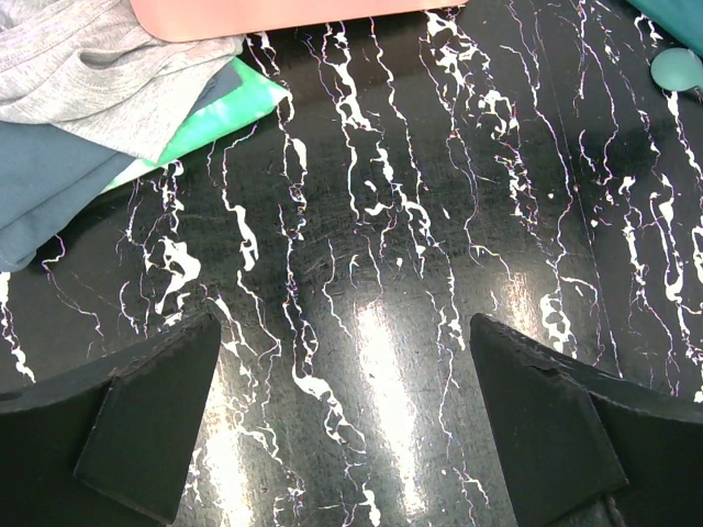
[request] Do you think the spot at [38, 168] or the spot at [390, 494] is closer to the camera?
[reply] the spot at [38, 168]
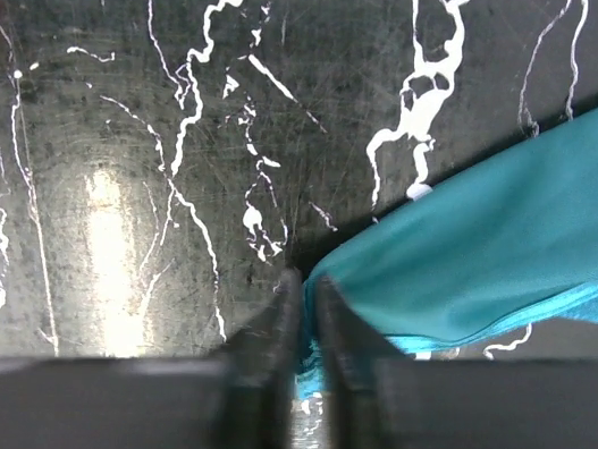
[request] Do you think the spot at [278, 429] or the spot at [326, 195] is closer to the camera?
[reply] the spot at [278, 429]
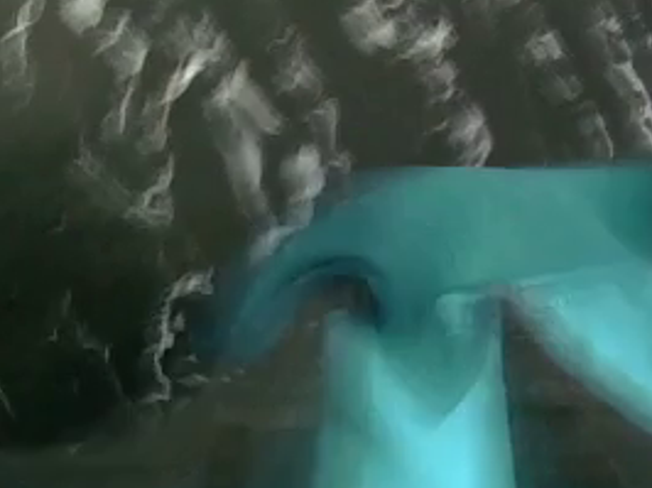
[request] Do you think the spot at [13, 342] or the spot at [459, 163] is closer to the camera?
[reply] the spot at [13, 342]
